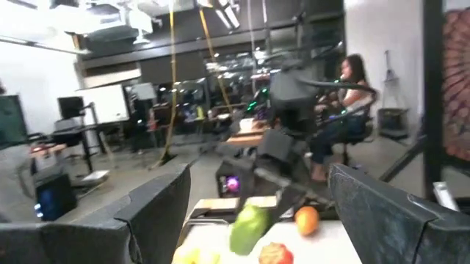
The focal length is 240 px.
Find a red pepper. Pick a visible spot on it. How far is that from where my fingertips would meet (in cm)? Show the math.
Where the fingertips would meet: pixel (259, 175), depth ~ 11.0 cm
Red pepper: pixel (275, 248), depth ~ 54.6 cm
Forward = object depth - fingertip depth = 54.6 - 11.0 = 43.6 cm
Right of the fingertips ~ 7.7 cm
Down from the fingertips ~ 24.6 cm
Distance = sqrt(forward**2 + right**2 + down**2) = sqrt(43.6**2 + 7.7**2 + 24.6**2) = 50.6 cm
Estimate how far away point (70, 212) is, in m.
3.09
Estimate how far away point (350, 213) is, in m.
0.09
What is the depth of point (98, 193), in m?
3.60
